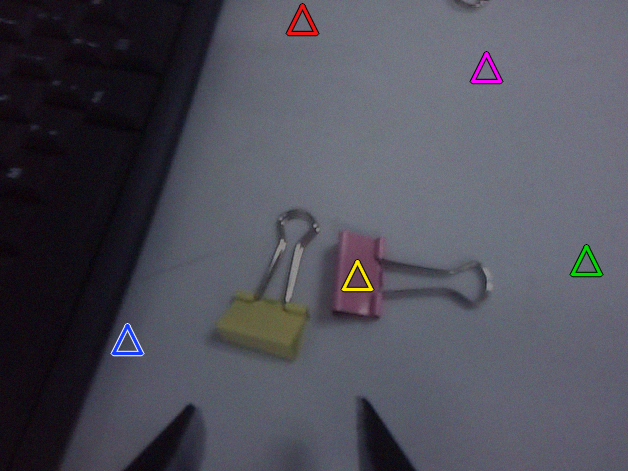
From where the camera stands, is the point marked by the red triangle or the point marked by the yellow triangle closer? the point marked by the yellow triangle
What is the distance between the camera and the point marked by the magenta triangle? about 0.161 meters
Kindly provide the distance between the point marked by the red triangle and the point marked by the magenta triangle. about 0.076 meters
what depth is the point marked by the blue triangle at about 0.150 meters
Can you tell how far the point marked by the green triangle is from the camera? about 0.133 meters
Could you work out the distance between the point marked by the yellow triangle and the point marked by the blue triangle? about 0.080 meters
